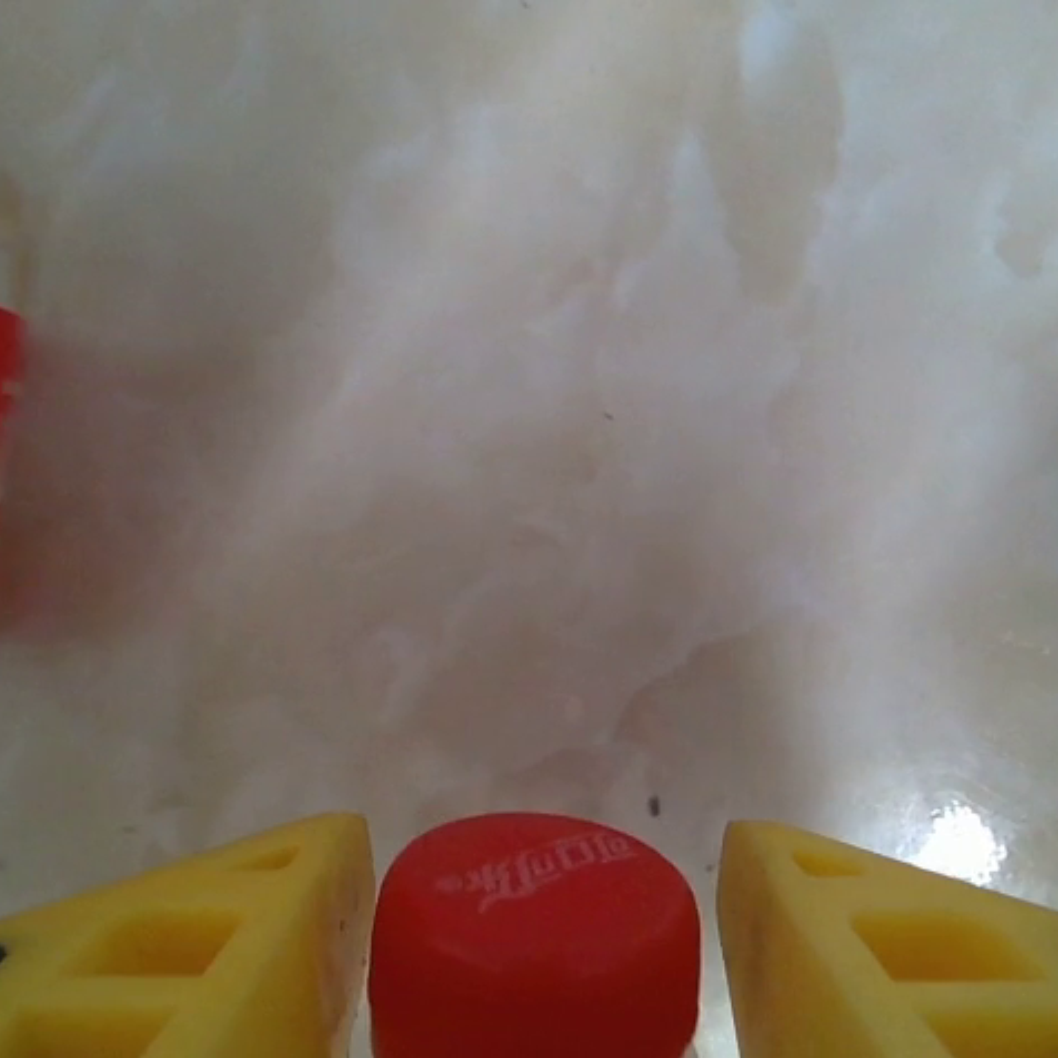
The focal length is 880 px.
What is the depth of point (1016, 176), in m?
0.098
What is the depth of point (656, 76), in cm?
10.1
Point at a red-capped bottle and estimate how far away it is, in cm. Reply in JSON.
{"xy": [532, 959], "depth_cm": 7.3}
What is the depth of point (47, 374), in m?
0.113
